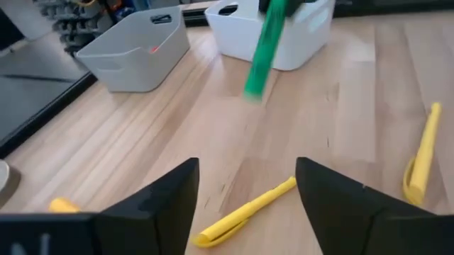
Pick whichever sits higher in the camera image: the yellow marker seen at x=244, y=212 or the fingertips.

the fingertips

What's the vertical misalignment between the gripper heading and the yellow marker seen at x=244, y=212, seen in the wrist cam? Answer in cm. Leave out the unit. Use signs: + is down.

+8.9

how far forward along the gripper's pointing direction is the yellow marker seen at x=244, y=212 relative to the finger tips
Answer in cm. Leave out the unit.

7.7

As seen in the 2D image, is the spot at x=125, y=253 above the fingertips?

no

